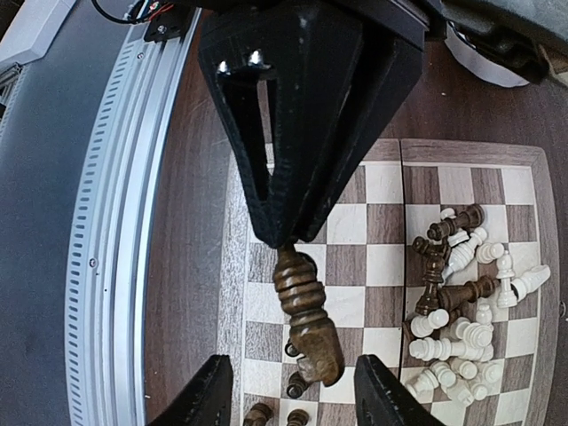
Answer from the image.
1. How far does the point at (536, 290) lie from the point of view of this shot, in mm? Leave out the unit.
179
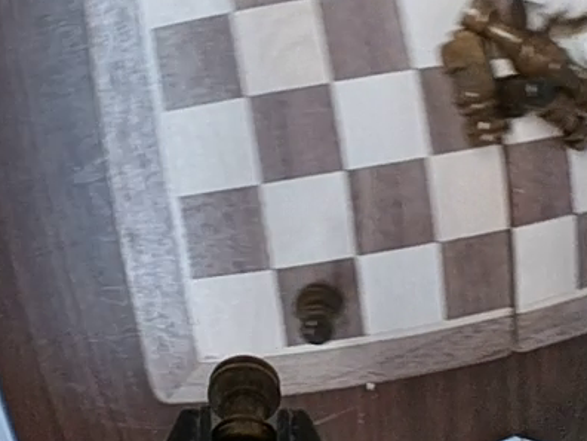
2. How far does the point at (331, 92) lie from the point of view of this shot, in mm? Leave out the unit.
168
